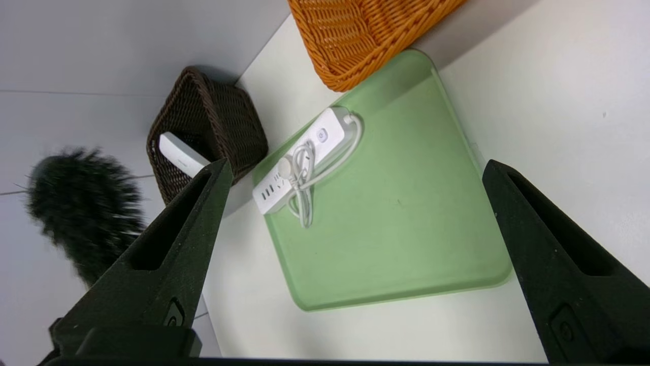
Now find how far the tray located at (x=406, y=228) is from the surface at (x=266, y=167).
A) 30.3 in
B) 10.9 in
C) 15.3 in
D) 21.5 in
B
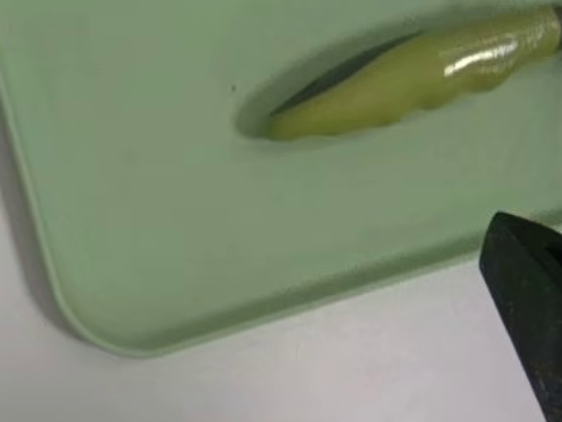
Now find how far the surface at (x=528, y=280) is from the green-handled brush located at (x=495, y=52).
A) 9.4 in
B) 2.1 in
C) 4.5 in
A
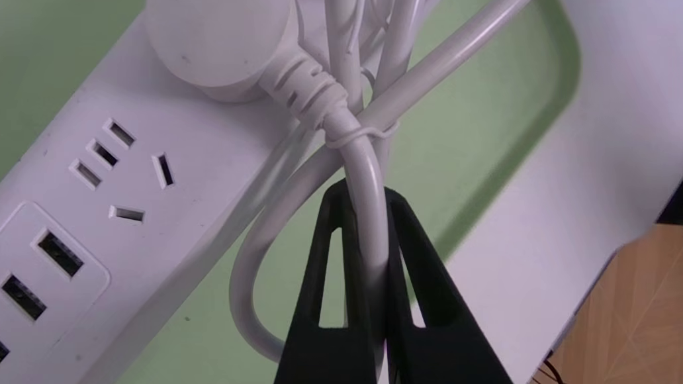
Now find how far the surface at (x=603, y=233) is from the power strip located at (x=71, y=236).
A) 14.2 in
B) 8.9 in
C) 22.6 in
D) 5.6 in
A
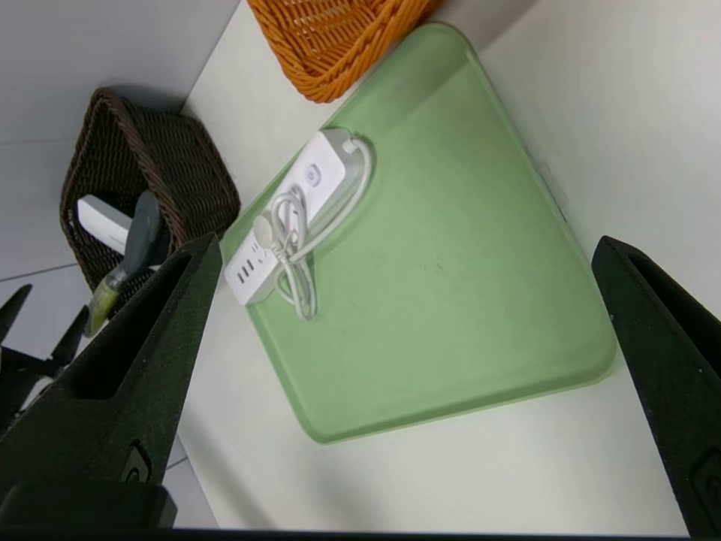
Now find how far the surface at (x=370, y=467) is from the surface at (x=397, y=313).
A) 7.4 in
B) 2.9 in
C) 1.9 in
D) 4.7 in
A
